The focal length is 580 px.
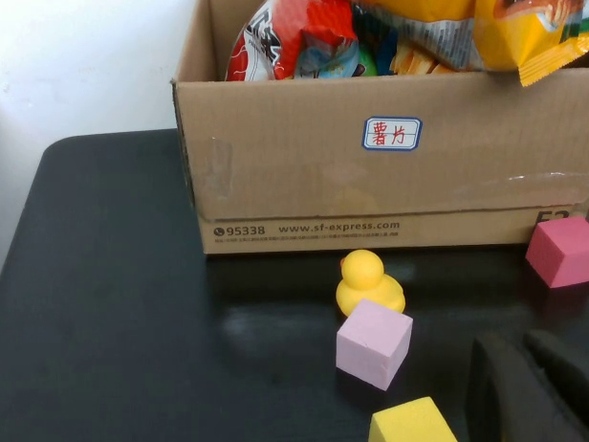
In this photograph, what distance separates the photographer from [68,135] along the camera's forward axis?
0.65 m

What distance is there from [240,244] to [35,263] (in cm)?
17.4

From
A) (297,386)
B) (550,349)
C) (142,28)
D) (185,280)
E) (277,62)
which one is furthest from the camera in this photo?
(142,28)

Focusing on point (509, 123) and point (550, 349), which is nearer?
point (550, 349)

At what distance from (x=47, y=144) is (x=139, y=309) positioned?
0.31 m

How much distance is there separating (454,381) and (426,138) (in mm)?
166

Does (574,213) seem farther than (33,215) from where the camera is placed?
No

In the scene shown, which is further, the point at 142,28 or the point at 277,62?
the point at 142,28

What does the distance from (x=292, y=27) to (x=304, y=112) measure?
0.214 ft

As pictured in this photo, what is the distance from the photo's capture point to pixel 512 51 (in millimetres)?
334

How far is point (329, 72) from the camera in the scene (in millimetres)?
448

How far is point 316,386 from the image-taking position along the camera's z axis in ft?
1.25

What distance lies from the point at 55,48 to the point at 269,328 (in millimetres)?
379

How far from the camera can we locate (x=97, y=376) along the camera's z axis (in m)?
0.39

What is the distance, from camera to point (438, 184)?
43.6 centimetres

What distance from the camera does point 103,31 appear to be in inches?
23.11

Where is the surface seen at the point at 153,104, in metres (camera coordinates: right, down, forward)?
(-0.156, -0.129, 0.640)

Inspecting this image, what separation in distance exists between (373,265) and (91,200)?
11.48 inches

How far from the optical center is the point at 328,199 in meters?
0.44

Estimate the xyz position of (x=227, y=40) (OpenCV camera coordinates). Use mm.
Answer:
(-68, -183, 588)

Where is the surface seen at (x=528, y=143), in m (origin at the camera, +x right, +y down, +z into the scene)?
(0.165, -0.055, 0.415)

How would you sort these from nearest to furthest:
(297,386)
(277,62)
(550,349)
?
1. (550,349)
2. (297,386)
3. (277,62)

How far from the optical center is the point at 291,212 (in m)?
0.45
